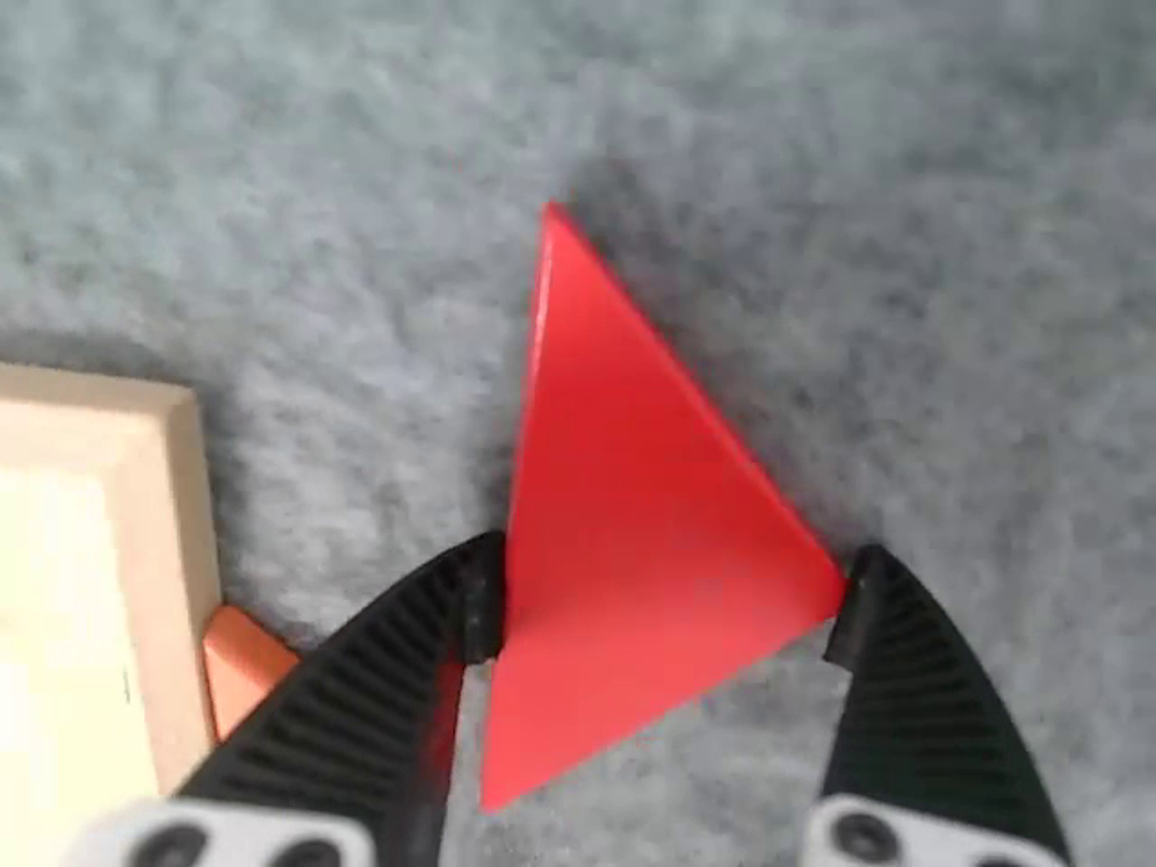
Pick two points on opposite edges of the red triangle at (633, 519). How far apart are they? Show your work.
Physical size ≈ 4.0 cm
Edge pixels: (512, 506), (814, 539)
Size in the image = sqrt((814 - 512)^2 + (539 - 506)^2) = 304 px
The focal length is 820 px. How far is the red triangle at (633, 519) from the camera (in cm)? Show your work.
Distance = focal length * physical size / size in the image = 820 * 4.0 / 304 = 10.8 cm
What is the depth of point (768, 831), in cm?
15.0
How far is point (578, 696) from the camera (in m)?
0.122
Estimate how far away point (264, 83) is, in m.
0.092
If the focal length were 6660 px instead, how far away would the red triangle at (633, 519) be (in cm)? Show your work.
Distance = focal length * physical size / size in the image = 6660 * 4.0 / 304 = 87.6 cm
